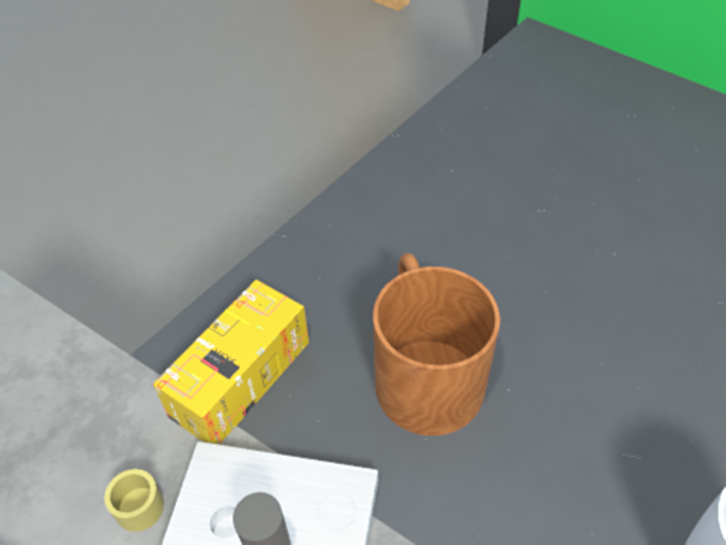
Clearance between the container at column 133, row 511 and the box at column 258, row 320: 0.04 m
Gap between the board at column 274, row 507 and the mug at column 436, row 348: 0.04 m
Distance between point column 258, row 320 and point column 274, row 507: 0.16 m
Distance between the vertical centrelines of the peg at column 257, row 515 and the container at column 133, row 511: 0.10 m
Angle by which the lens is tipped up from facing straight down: 39°
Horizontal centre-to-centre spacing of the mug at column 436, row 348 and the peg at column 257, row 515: 0.17 m
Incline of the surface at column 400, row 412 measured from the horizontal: 90°
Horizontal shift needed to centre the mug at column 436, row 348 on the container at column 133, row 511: 0.22 m
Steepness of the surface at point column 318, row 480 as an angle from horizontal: 0°
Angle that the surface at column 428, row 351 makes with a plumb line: 90°
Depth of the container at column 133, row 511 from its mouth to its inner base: 0.02 m
